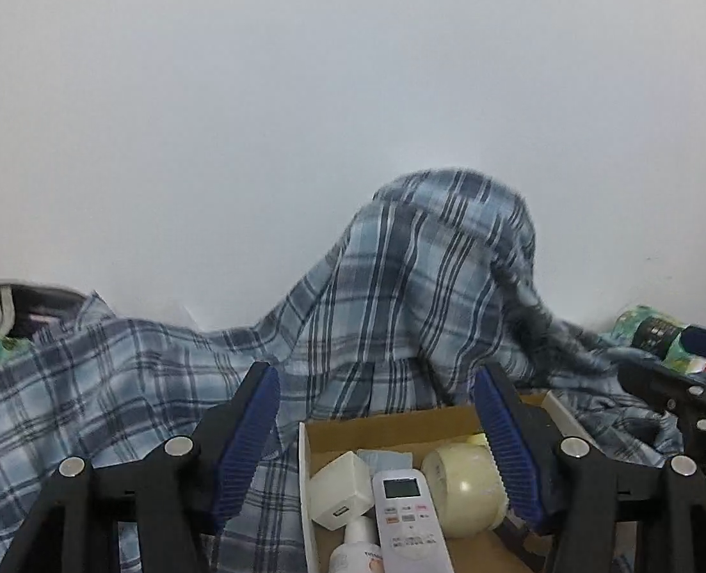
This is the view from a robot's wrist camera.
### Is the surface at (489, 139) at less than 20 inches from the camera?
Yep

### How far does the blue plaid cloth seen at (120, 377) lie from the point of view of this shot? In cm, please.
The camera is 28.1 centimetres from the blue plaid cloth seen at (120, 377).

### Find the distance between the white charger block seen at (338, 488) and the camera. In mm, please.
Looks like 262 millimetres.

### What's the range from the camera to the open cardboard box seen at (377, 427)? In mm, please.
The depth is 329 millimetres.

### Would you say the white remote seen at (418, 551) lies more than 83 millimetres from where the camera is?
Yep

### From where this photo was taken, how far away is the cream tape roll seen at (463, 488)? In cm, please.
The depth is 22.7 centimetres.

